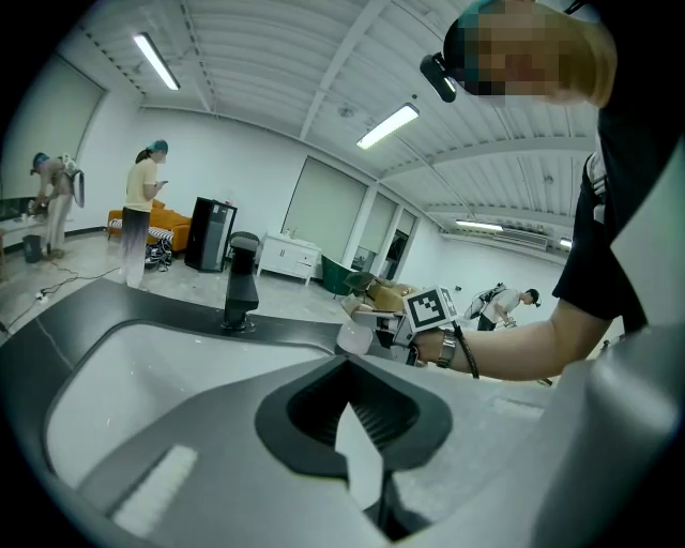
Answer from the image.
Q: Guess how far the spot at x=369, y=339 is from the lens.
A. 0.34 meters
B. 0.17 meters
A: A
Q: Guess how far the bottle located at x=355, y=336 is from the lens.
A. 0.34 meters
B. 0.10 meters
C. 0.19 meters
D. 0.05 meters
A: A
Q: Guess how far the spot at x=322, y=191 is from the lens.
A. 6.56 meters
B. 3.17 meters
A: B
Q: Guess how far the spot at x=341, y=200 is from the lens.
A. 3.39 meters
B. 4.84 meters
A: A
Q: Guess how far the spot at x=218, y=243 is from the lens.
A. 9.07 meters
B. 4.21 meters
C. 19.54 meters
D. 1.95 meters
A: D
Q: Guess how far the spot at x=356, y=322 is from the lens.
A. 0.18 meters
B. 0.10 meters
C. 0.33 meters
A: C
Q: How far back from the lens is the spot at x=253, y=149?
A. 2.32 meters
B. 5.04 meters
A: A
Q: Estimate the true distance between the bottle located at x=355, y=336 and the spot at x=218, y=243.
A. 2.50 meters
B. 1.50 meters
A: A
